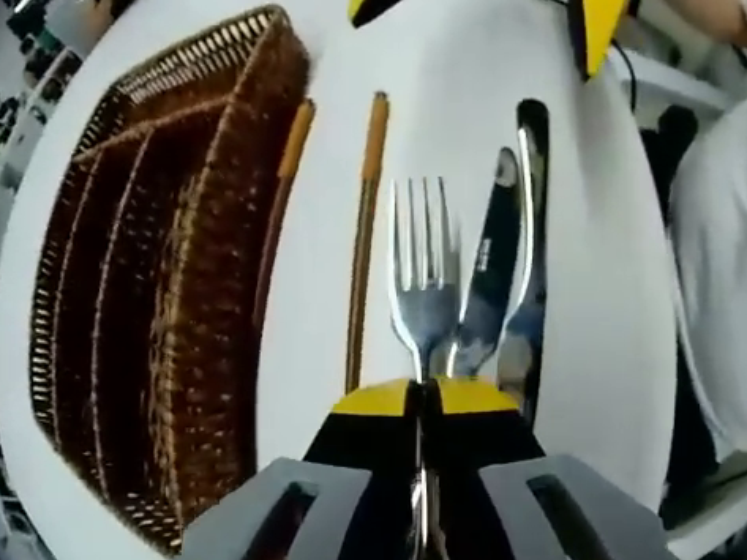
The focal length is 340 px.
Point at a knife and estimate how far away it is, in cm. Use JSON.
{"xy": [477, 333], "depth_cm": 13.6}
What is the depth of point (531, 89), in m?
0.176
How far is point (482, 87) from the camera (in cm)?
18.2
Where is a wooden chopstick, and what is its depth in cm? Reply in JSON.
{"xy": [379, 108], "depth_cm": 18.3}
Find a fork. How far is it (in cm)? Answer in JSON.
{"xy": [422, 259], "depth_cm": 14.2}
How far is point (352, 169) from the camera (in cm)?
17.6
